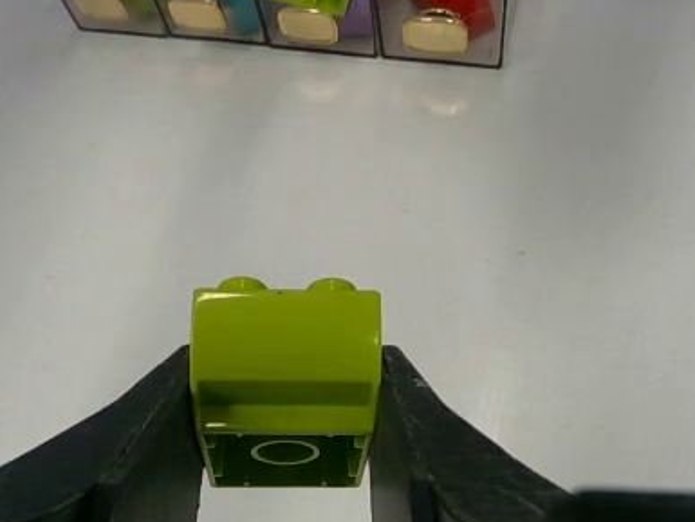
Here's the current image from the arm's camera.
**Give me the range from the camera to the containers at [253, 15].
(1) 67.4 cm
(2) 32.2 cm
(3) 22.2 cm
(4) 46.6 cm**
4

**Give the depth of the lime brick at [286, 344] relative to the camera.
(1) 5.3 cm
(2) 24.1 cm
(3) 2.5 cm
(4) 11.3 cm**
4

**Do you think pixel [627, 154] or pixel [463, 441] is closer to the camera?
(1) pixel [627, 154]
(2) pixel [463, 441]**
2

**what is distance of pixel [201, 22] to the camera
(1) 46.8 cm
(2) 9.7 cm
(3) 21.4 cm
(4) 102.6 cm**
1

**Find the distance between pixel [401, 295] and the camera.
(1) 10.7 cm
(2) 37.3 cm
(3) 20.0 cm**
2

